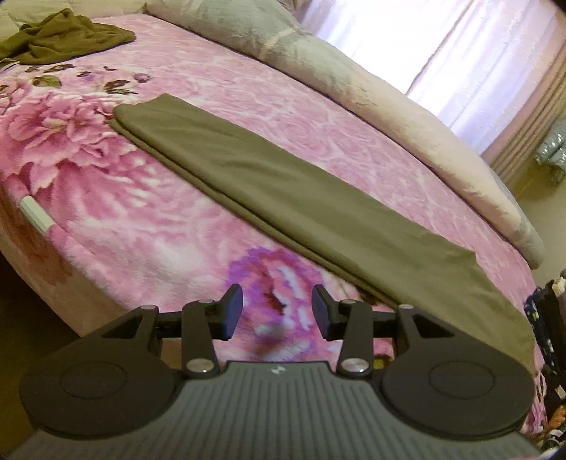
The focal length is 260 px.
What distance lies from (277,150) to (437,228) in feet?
1.198

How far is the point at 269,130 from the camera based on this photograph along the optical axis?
1.304ft

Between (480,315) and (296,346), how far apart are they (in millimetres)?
348

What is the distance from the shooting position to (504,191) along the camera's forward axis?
882 millimetres

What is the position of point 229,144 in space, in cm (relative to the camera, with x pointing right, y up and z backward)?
(-5.9, 10.0, -30.4)

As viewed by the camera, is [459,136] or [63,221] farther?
[459,136]

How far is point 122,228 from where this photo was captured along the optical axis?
0.605 feet

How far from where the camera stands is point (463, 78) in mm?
1319

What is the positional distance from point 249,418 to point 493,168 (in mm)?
2375

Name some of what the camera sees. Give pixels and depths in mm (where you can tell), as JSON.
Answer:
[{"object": "bed", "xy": [148, 226], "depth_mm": 197}, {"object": "crumpled olive garment", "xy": [67, 39]}, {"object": "beige duvet", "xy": [371, 99], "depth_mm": 678}]

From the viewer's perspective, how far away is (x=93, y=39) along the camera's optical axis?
345 mm

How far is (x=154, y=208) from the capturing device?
21.1 centimetres

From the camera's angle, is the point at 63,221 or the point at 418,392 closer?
the point at 418,392

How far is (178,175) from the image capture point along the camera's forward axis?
24.7 centimetres

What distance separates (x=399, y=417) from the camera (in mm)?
40

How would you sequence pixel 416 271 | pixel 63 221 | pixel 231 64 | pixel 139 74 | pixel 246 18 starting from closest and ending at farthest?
pixel 63 221, pixel 416 271, pixel 139 74, pixel 231 64, pixel 246 18

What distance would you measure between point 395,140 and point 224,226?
0.677m

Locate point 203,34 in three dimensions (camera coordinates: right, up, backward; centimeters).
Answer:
(-24.3, 62.9, -67.2)
